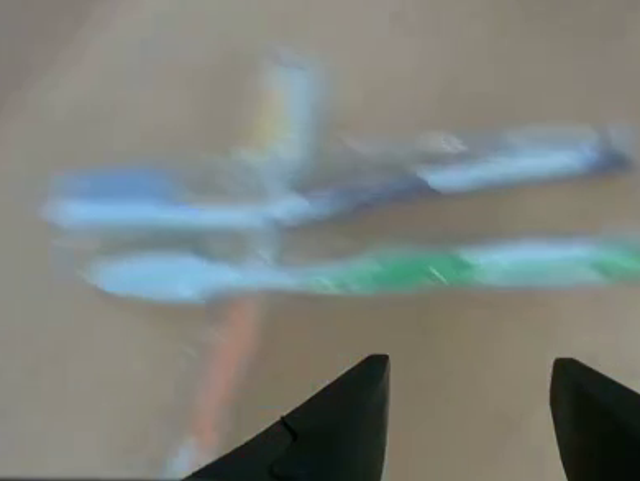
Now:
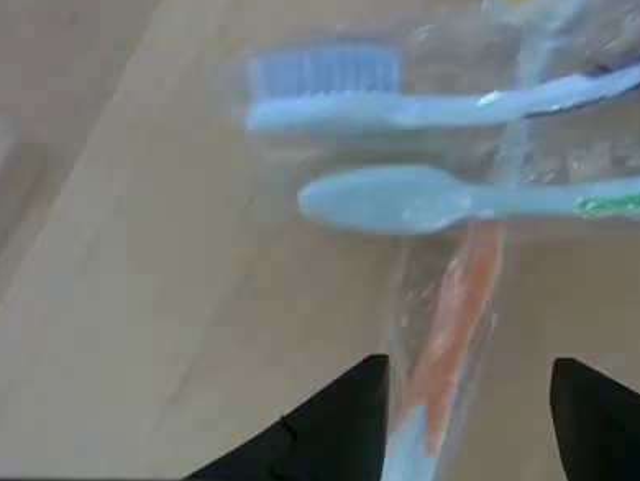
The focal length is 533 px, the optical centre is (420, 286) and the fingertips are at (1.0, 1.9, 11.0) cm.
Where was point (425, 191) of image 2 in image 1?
[198, 272]
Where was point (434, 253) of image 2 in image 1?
[199, 316]
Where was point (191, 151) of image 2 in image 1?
[4, 240]
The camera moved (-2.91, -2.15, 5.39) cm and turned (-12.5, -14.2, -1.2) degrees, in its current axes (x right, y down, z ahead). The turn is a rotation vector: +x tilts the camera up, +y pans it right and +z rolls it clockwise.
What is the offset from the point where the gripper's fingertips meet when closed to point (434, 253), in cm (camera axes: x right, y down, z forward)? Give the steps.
In image 1: (199, 316)
Lens distortion: small
Corrected for the turn = (199, 316) rotated by (12.5, 14.2, 1.2) degrees = (341, 197)
Disparity in x = 341 - 434 = -93 px
Pixels from centre = 341 - 420 = -79 px
Depth = (focal length × move right - pixels from centre × move ahead) / disparity = (533 × (-2.91) - (-79) × 5.39) / (-93) = (-1551.03 - (-425.81)) / (-93) = -1125.22 / (-93) = 12.1 cm
Right of the camera = (x - centre x) × depth / focal length = (434 - 420) × 12.1 / 533 = 0.3 cm
Down from the camera = (y - centre y) × depth / focal length = (253 - 286) × 12.1 / 533 = -0.7 cm
From the fingertips = (right, down, depth) - fingertips = (0.3, -0.7, 12.1) - (1.0, 1.9, 11.0) = (-0.7, -2.6, 1.1) cm
Would closing now pinch that exact spot? no
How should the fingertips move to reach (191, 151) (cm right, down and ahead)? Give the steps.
In image 1: (4, 240)
Lens distortion: small
Corrected for the turn = (4, 240) rotated by (12.5, 14.2, 1.2) degrees = (176, 127)
Disparity in y = 127 - 151 = -24 px
Pixels from centre = 127 - 286 = -159 px
Depth = (focal length × move down - pixels from centre × move ahead) / disparity = (533 × (-2.15) - (-159) × 5.39) / (-24) = (-1145.95 - (-857.01)) / (-24) = -288.94 / (-24) = 12.0 cm
Right of the camera = (x - centre x) × depth / focal length = (191 - 420) × 12.0 / 533 = -5.2 cm
Down from the camera = (y - centre y) × depth / focal length = (151 - 286) × 12.0 / 533 = -3.0 cm
From the fingertips = (right, down, depth) - fingertips = (-5.2, -3.0, 12.0) - (1.0, 1.9, 11.0) = (-6.2, -4.9, 1.0) cm
Would closing now pinch that exact spot? no
